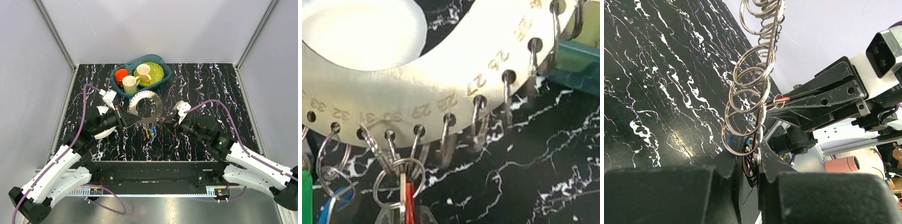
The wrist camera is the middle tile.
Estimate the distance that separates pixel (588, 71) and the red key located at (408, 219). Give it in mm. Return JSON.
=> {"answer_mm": 408}
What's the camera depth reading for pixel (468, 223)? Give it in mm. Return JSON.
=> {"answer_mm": 403}
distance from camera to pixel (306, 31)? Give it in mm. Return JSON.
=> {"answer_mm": 542}
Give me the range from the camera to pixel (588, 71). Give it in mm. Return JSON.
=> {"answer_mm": 481}
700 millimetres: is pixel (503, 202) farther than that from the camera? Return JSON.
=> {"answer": false}
